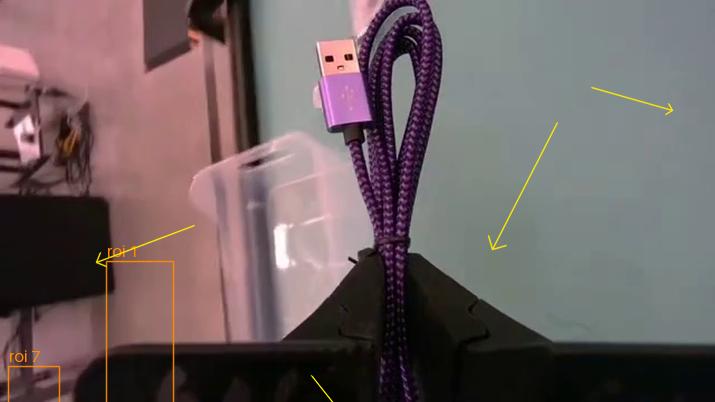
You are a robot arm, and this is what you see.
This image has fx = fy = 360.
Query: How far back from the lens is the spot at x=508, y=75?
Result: Roughly 25.1cm.
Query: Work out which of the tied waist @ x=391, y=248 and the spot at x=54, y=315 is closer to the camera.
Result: It looks like the tied waist @ x=391, y=248 is nearer.
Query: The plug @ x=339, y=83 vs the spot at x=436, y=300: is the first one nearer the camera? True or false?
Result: False.
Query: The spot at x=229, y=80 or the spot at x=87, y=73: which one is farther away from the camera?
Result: The spot at x=87, y=73 is further away.
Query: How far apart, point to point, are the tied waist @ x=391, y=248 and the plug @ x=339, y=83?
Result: approx 5.0cm
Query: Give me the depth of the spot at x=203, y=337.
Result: Roughly 171.5cm.
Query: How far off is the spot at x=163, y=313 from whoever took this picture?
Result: The depth is 187.9cm.
